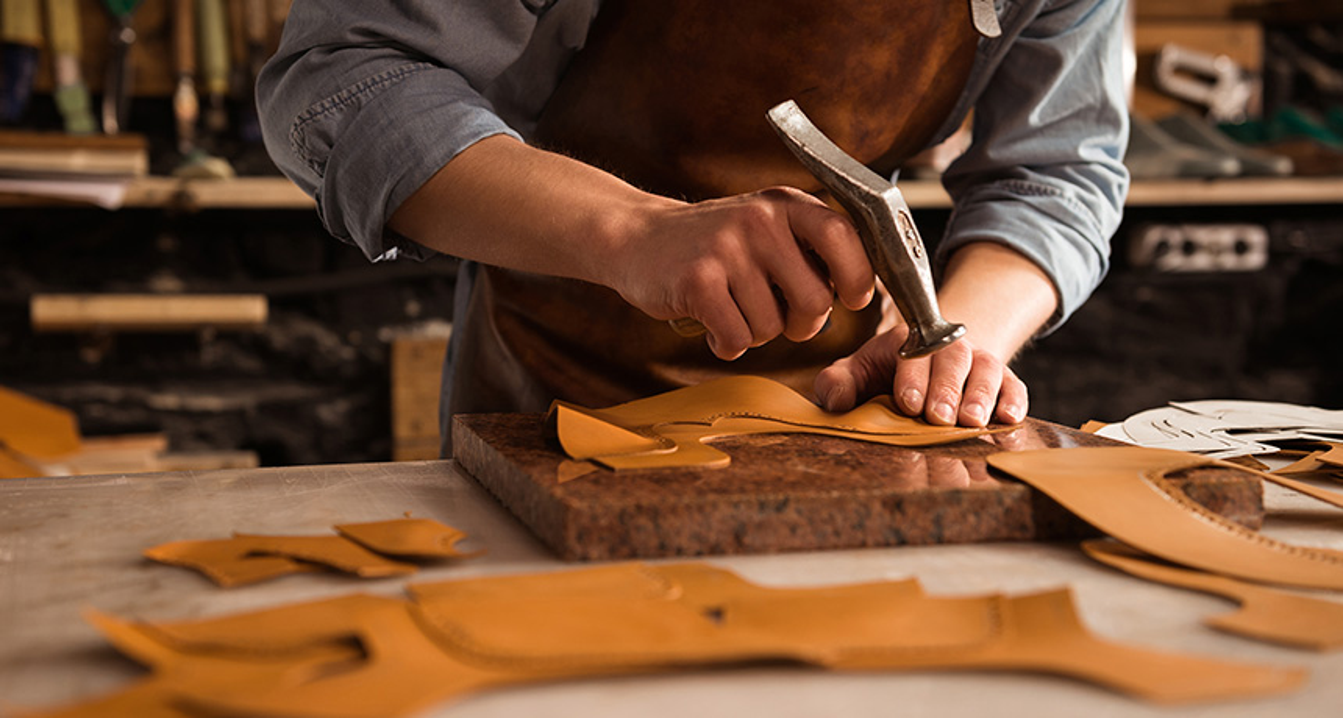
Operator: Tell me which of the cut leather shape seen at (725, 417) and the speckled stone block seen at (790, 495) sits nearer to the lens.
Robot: The speckled stone block.
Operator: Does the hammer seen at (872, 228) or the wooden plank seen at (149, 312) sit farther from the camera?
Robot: The wooden plank.
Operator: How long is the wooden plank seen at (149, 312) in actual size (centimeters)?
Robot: Approx. 24.6 cm.
